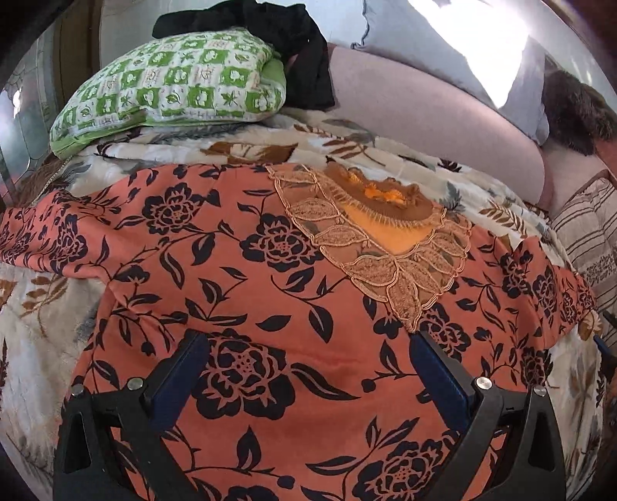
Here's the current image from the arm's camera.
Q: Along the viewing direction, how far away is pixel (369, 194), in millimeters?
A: 279 millimeters
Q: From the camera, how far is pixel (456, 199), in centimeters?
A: 35.5 centimeters
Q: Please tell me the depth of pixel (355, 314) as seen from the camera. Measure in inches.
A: 7.4 inches
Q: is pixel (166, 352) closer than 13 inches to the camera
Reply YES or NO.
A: YES
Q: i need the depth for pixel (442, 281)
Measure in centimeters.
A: 22.8 centimeters
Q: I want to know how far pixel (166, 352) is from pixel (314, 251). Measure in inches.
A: 6.1 inches
